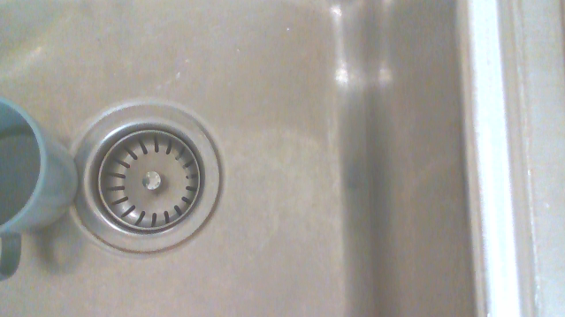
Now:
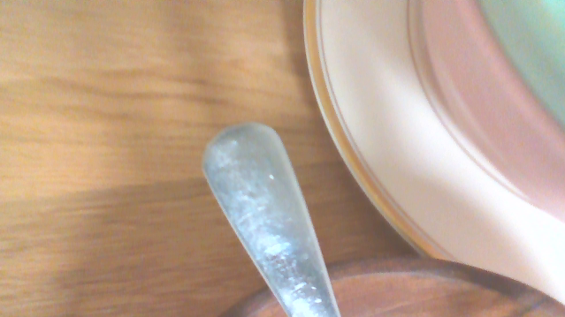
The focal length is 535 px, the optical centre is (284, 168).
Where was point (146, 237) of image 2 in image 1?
out of view
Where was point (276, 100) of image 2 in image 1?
out of view
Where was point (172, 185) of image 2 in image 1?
out of view
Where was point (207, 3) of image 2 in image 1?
out of view
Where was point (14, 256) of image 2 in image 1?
out of view
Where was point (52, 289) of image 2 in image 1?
out of view
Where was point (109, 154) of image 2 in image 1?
out of view
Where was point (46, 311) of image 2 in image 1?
out of view
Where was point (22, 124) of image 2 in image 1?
out of view
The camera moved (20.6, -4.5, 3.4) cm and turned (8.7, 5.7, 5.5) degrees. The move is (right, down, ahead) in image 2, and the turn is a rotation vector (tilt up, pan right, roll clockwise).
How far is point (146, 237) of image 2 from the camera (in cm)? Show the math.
In image 1: out of view, so can't triangulate
Depth ≈ 20.0 cm
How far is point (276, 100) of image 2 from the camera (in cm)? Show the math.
In image 1: out of view, so can't triangulate
Depth ≈ 21.7 cm
